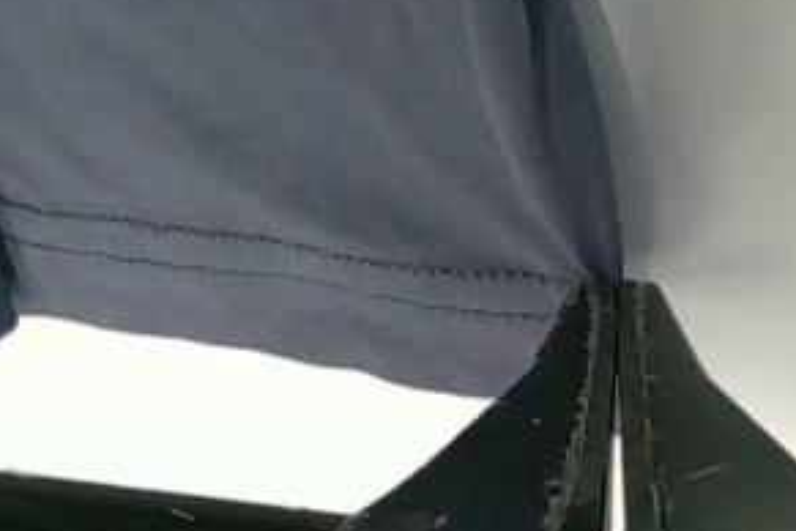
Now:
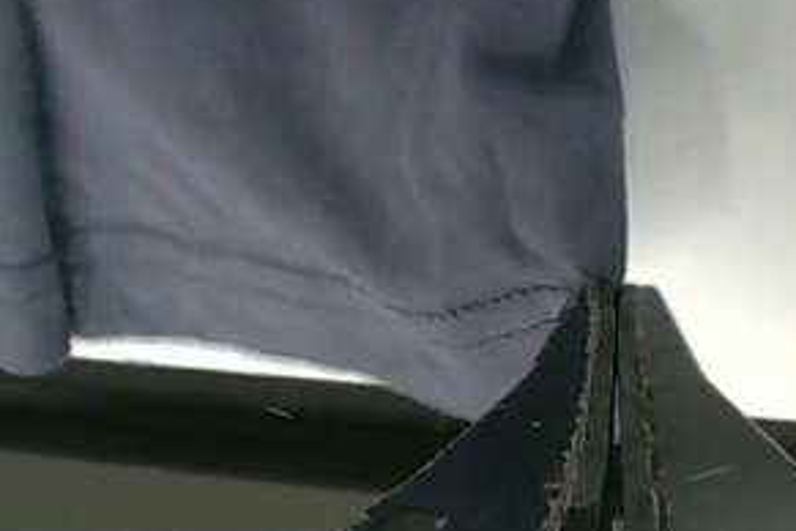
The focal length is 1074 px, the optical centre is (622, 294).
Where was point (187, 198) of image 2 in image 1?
[31, 304]
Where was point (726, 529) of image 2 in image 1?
on the gripper
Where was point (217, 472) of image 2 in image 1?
out of view
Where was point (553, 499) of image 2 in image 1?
on the gripper
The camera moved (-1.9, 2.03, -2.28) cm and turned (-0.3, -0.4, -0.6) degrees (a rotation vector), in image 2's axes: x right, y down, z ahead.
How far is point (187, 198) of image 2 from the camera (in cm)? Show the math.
Match in image 1: (31, 304)
Lens distortion: small
Corrected for the turn = (31, 304) rotated by (0.3, 0.4, 0.6) degrees = (41, 292)
Parallax in x = 41 - 187 = -146 px
Pixels from centre = 41 - 622 = -581 px
Depth = (focal length * move right - pixels from centre * move ahead) / parallax = (1074 * (-1.9) - (-581) * (-2.28)) / (-146) = (-2040.6 - 1324.68) / (-146) = -3365.28 / (-146) = 23.0 cm
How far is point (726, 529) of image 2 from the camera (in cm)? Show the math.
Match in image 1: it moves with the camera, so can't triangulate
Depth by eye ≈ 7.3 cm
